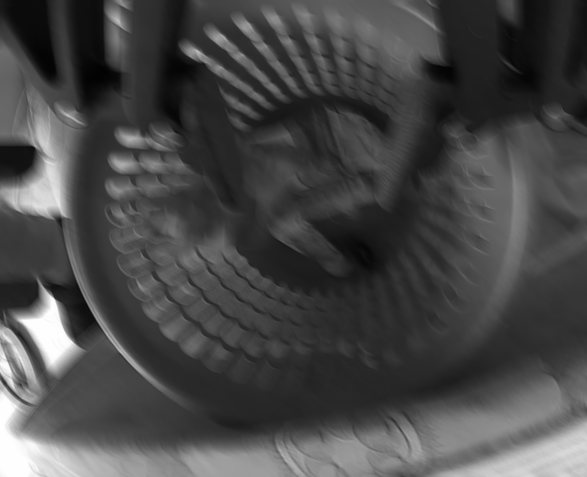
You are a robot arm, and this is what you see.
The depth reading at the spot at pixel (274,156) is 302 mm.
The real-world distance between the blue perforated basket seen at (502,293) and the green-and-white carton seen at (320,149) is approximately 207 mm.
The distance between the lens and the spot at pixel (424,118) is 73 mm.
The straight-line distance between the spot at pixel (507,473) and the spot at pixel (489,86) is 129 mm.
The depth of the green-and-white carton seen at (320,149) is 296 mm.
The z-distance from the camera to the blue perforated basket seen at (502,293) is 131 mm.
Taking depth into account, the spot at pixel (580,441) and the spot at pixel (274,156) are 298 mm apart.
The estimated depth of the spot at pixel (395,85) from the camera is 220 mm.
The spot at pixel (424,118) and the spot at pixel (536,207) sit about 91 mm from each other.
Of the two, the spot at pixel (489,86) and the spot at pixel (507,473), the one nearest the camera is the spot at pixel (489,86).
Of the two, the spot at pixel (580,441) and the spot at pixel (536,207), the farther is the spot at pixel (536,207).
